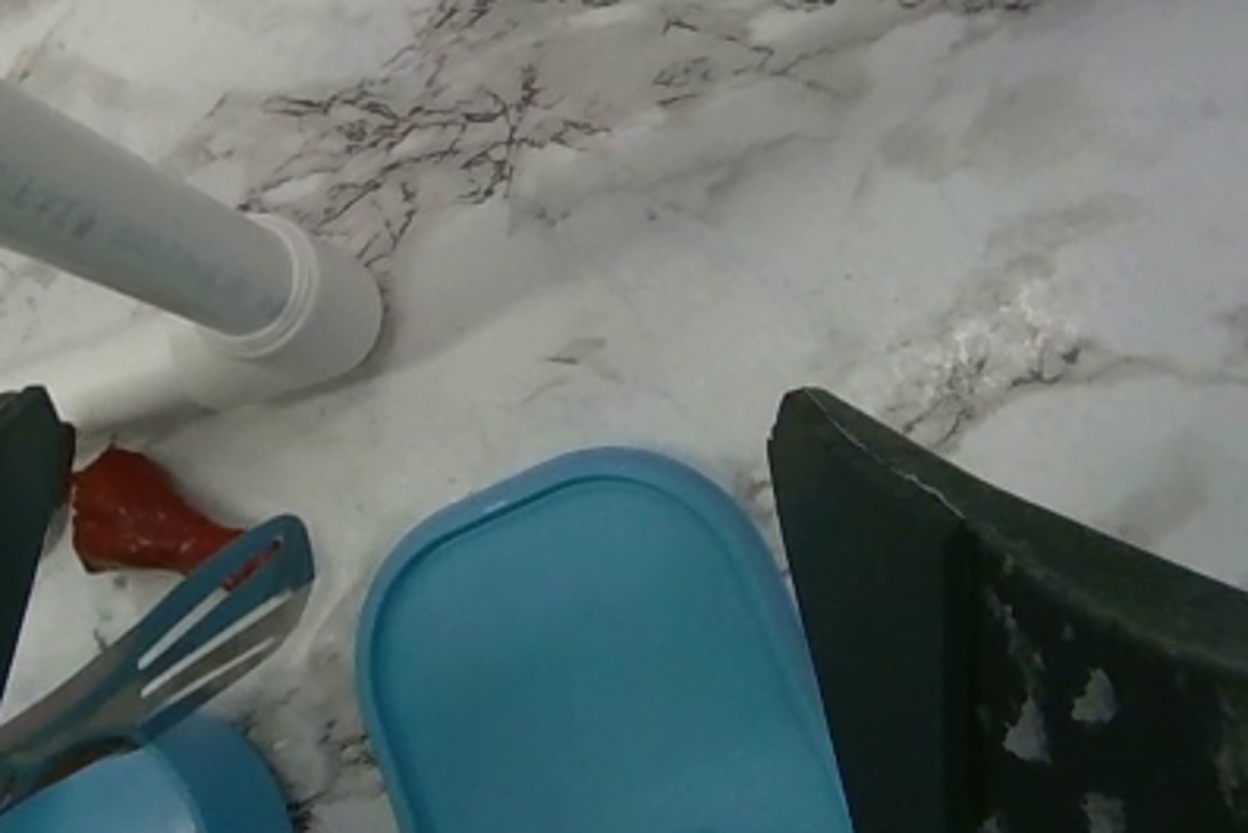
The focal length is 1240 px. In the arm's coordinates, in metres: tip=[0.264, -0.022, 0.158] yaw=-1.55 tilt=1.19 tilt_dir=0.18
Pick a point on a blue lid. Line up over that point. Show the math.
Blue lid: pixel (620, 755)
Going straight down, the gripper lands at: (666, 515)
Gap right in the picture ~ -0.013 m
Gap up in the picture ~ -0.051 m
Picture right, in the arm's axes = (cos(yaw), sin(yaw)) = (cos(-1.55), sin(-1.55)) = (0.021, -1.000)
Picture up, in the arm's axes = (-sin(yaw), cos(yaw)) = (1.000, 0.021)
Move = gap right * picture right + gap up * picture up = -0.013 * (0.021, -1.000) + (-0.051) * (1.000, 0.021) = (-0.051, 0.012) m
Goal = tip + move = (0.264, -0.022) + (-0.051, 0.012) = (0.213, -0.010) m
Length of the move = sqrt((-0.051)**2 + 0.012**2) = 0.052 m
Lined up before moving (within 0.02 m)? 0.052 >= 0.02, so no
